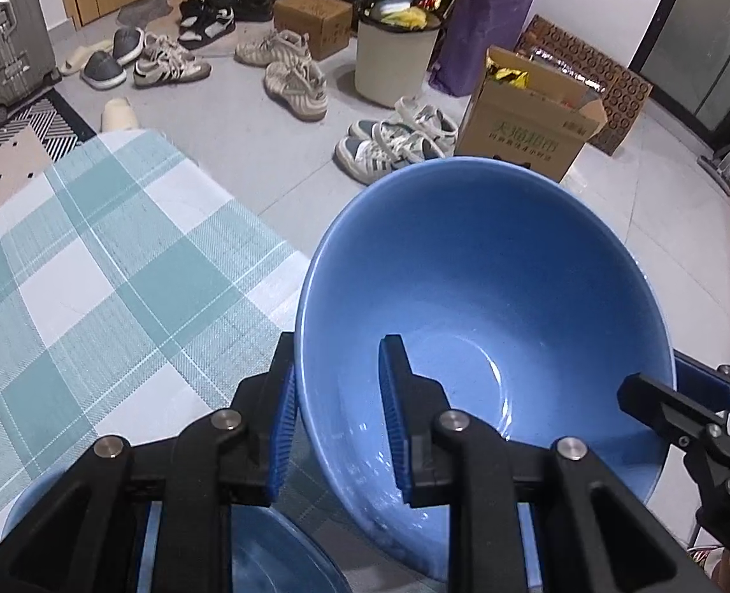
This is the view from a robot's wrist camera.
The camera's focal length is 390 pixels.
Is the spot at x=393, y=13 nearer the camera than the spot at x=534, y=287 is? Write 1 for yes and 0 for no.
0
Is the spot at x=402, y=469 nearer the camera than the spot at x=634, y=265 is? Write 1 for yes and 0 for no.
1
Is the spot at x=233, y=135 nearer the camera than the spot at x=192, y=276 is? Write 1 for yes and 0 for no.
0
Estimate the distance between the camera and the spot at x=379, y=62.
1155 millimetres
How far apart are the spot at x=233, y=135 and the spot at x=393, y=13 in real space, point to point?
659 millimetres
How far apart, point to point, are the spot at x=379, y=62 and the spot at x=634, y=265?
1272 millimetres
